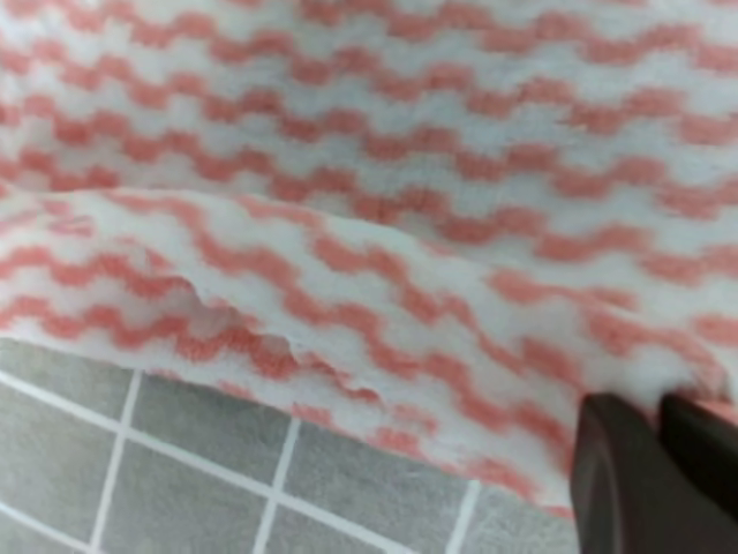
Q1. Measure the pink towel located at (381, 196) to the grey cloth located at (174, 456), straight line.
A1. Around 9.7 cm.

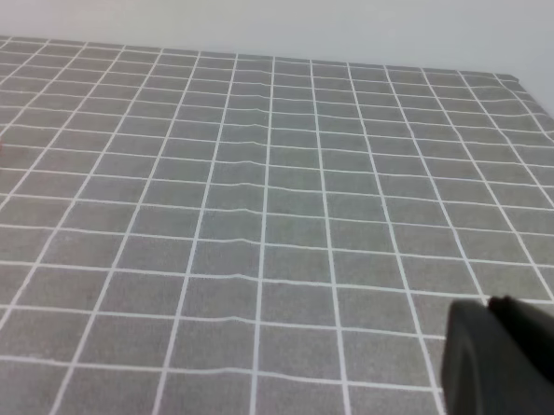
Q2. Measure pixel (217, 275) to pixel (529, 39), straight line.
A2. Around 57.7 cm.

